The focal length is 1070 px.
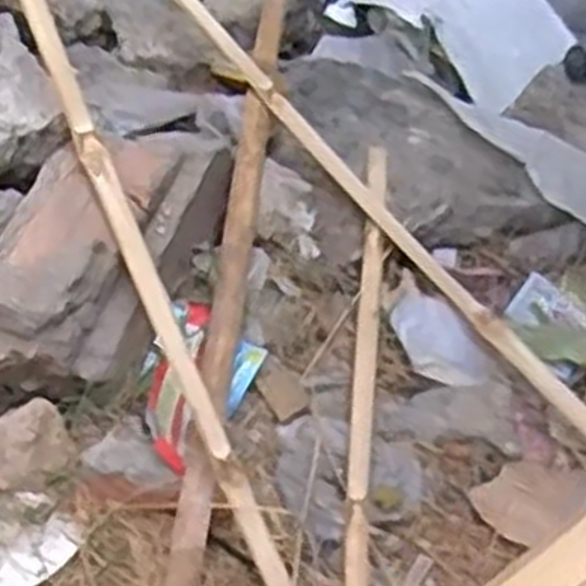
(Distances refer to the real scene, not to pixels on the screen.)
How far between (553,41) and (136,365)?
704mm

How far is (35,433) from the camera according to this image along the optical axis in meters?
0.967

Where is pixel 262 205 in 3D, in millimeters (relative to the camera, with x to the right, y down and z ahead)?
(-34, -94, 1160)

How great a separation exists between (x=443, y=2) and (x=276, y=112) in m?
0.303

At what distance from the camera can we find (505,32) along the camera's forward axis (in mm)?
1380

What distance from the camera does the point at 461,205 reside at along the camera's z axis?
1.205 metres

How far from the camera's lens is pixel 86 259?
95.0 cm

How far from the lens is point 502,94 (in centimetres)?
136.2

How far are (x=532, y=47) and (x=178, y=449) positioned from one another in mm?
727

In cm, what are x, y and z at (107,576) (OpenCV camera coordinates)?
(-16.1, 24.8, 91.8)

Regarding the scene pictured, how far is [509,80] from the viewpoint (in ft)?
4.487

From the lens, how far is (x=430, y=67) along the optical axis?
4.391 ft

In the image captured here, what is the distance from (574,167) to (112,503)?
66.2 cm

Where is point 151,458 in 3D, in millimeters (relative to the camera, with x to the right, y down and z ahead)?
(-128, 150, 961)

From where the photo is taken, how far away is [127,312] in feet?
3.281

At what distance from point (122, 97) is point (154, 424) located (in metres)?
0.462

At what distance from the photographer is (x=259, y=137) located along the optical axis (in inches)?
45.86

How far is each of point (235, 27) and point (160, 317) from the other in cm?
49.3
